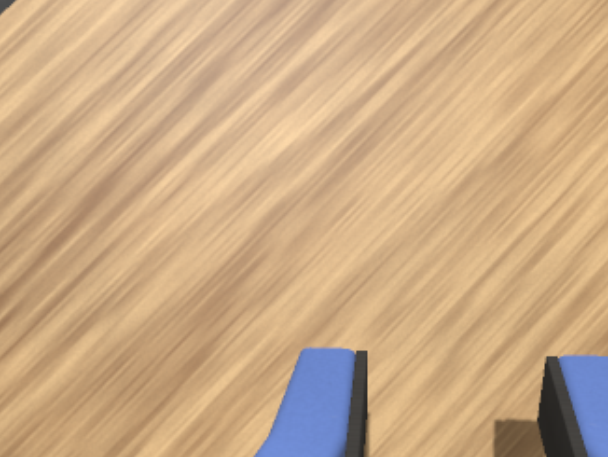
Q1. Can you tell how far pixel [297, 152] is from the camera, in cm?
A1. 17.8

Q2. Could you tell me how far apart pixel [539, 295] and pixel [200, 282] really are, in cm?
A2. 8.2

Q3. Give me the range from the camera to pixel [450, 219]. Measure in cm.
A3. 17.7

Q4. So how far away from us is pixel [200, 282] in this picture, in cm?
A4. 17.7

